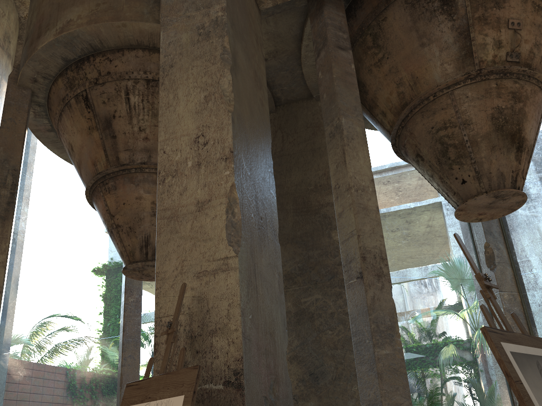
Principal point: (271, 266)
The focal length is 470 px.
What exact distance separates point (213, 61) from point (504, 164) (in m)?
3.58

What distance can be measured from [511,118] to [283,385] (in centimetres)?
412

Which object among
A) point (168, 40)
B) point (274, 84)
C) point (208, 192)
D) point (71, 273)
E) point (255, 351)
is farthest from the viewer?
point (71, 273)

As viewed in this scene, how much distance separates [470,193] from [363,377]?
2.80 m

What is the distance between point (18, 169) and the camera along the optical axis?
6447 millimetres

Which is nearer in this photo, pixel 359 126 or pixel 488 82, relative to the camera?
pixel 359 126

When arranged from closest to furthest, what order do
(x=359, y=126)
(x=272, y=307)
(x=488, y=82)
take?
(x=272, y=307)
(x=359, y=126)
(x=488, y=82)

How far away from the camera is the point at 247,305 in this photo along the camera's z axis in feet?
10.2

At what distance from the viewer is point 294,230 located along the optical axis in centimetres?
699

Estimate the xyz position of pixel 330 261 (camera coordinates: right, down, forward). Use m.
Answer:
(0.85, -0.06, 6.65)

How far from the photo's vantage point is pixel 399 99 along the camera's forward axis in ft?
19.2

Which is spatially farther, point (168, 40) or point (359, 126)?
point (359, 126)

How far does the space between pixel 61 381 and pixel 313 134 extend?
98.9 ft

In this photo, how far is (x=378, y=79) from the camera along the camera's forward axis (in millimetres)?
6022

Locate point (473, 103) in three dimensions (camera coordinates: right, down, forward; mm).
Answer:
(2324, -1861, 5339)

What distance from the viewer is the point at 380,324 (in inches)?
162

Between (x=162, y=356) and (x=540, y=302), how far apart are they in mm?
46656

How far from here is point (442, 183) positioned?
5.81m

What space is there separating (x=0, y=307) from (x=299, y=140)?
4.89 metres

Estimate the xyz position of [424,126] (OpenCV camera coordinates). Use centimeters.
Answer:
(189, -171, 570)

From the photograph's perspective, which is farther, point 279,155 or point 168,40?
point 279,155

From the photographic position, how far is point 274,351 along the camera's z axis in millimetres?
3516

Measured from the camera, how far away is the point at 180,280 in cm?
317
